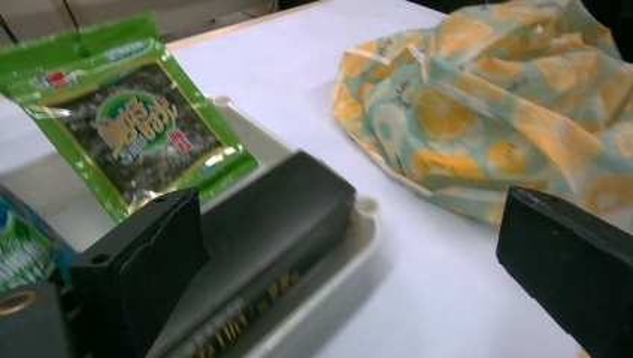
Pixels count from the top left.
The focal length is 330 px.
Q1. What's the camera's distance to the spot at (547, 258), in mm? Tell me briefly.
A1. I'd estimate 75 mm.

Q2. Depth of the spot at (369, 327) from the viewer, in mm? Tell me briefly.
A2. About 192 mm.

Q3. What's the range from the camera to the spot at (212, 149), in mm? Tell me briefly.
A3. Close to 253 mm.

Q4. Say the depth of the spot at (202, 79). In mm, please. Tell me briefly.
A4. Close to 379 mm.

